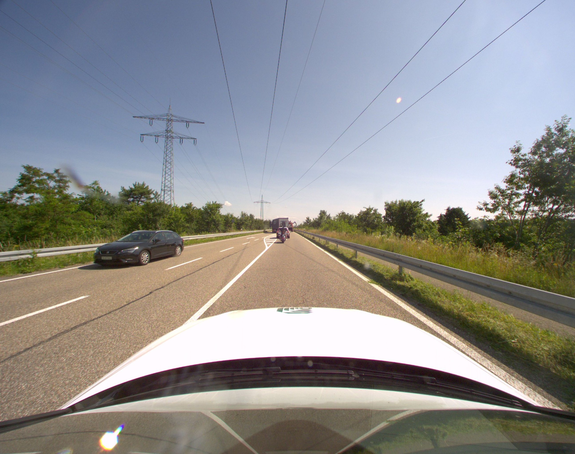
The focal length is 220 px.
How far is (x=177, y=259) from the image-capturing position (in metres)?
10.4

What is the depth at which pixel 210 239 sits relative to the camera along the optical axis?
23.9 meters

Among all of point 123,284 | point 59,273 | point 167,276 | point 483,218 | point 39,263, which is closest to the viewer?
point 123,284

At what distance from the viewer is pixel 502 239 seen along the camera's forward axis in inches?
434

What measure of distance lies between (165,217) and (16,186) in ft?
43.0

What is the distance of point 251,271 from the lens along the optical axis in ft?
24.1

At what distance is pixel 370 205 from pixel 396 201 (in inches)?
425

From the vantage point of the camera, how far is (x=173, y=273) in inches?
287

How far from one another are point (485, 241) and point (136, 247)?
16.5 metres

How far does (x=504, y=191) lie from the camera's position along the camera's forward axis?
15465 mm

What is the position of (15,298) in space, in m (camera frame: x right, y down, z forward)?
(-6.02, 1.57, 4.69)

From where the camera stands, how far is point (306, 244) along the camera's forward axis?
19.2 m

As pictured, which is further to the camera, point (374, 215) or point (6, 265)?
point (374, 215)

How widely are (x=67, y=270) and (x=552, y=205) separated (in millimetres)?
25749

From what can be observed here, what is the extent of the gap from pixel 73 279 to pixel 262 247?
1061cm

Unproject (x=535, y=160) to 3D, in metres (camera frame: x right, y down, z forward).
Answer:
(16.07, -4.24, 14.17)

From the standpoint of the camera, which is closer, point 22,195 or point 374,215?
point 22,195

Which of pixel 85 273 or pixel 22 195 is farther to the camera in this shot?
pixel 22 195

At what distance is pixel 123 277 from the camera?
6.62 metres

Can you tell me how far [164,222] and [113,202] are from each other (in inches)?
565

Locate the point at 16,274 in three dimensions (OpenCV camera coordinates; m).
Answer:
(-9.04, 1.57, 7.06)

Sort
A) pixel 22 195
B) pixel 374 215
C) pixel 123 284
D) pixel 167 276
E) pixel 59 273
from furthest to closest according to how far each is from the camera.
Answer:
1. pixel 374 215
2. pixel 22 195
3. pixel 59 273
4. pixel 167 276
5. pixel 123 284

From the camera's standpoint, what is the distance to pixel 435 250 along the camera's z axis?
9.82m
